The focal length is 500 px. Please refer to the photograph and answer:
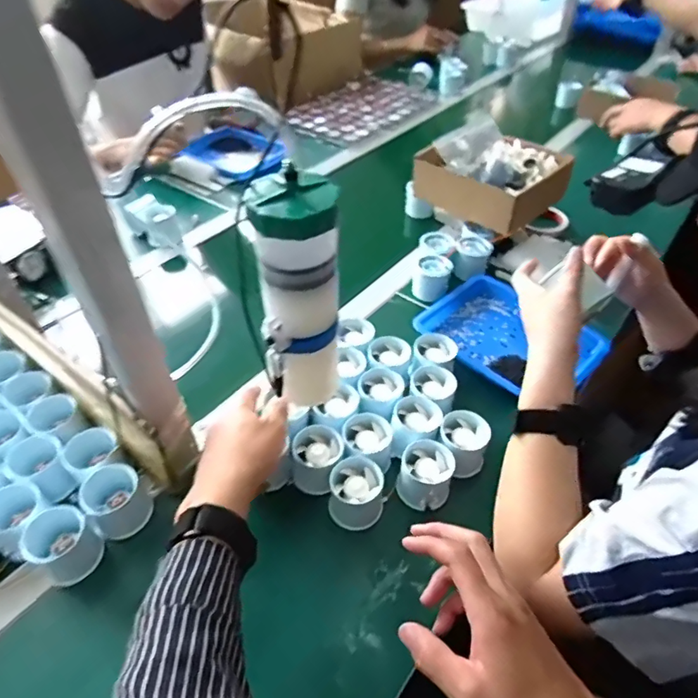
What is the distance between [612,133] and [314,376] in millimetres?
1153

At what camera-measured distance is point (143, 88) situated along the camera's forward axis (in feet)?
4.31

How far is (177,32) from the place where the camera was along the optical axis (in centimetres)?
129.0

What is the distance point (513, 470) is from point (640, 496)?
0.313 feet

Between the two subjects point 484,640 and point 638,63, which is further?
point 638,63

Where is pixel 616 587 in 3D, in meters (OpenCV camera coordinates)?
(0.191, 0.170, 0.361)

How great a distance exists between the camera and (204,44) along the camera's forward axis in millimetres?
1343

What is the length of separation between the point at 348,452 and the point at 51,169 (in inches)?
14.08

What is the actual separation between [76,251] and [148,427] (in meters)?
0.19

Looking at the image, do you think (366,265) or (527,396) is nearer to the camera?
(527,396)

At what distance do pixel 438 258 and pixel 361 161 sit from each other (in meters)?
0.55

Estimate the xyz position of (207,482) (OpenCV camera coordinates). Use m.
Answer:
(-0.109, 0.103, 0.393)

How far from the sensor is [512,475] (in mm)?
436

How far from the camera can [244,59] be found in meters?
1.40

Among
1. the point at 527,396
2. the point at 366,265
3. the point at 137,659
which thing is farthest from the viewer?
the point at 366,265

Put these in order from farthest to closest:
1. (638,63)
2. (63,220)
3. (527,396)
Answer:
1. (638,63)
2. (527,396)
3. (63,220)

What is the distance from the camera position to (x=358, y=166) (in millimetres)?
1203

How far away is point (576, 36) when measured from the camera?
215.1 centimetres

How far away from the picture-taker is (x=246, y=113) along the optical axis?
1.21 metres

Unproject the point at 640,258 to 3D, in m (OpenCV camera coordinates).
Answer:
(0.344, -0.107, 0.589)

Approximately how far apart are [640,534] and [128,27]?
4.849ft

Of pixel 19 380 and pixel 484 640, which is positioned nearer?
pixel 484 640

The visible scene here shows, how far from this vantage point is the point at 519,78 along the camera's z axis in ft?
7.51
